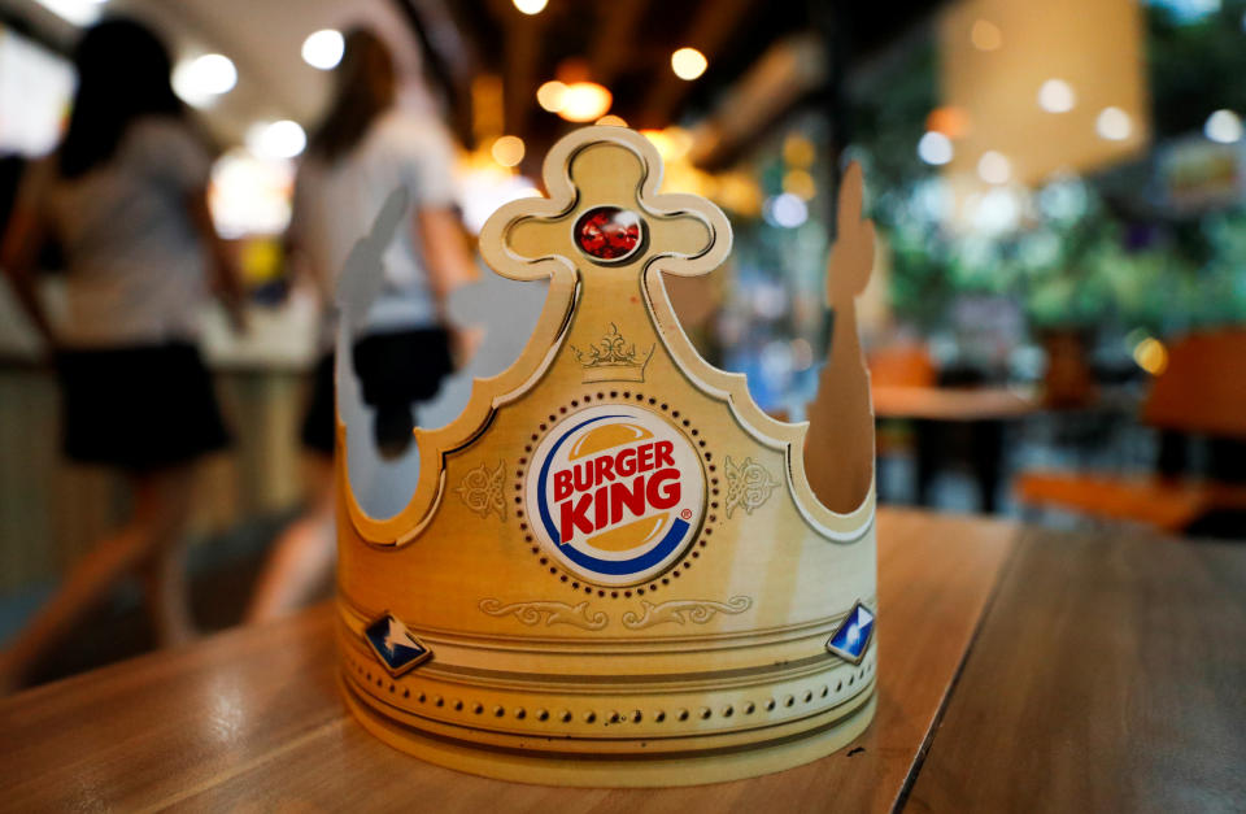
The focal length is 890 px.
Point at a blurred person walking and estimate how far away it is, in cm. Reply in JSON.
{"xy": [403, 304], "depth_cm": 215.8}
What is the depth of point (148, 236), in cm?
243.9
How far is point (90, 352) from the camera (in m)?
2.446
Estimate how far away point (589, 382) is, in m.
0.674
